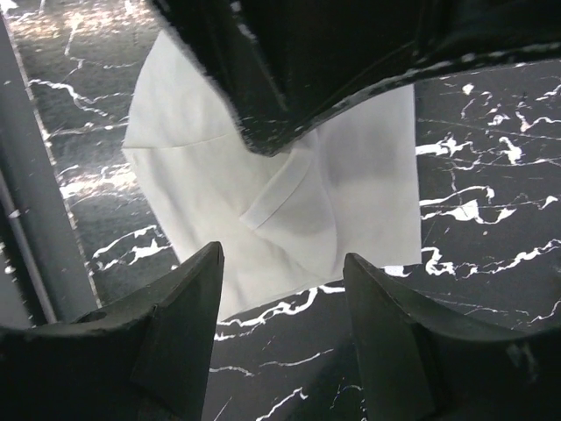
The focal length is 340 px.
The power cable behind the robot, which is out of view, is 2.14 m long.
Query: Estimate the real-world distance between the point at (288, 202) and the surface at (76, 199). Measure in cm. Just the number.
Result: 13
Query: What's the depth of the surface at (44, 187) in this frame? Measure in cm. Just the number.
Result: 20
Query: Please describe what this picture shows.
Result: A robot gripper is positioned above a crumpled piece of white cloth on a black surface with white marble-like veining.
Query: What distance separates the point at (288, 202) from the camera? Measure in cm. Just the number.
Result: 22
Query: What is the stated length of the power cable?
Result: 2.14 m
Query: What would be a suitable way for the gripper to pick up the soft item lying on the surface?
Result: Pinch a raised fold gently and lift.
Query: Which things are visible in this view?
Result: White cloth, black gripper parts, black marble-patterned surface
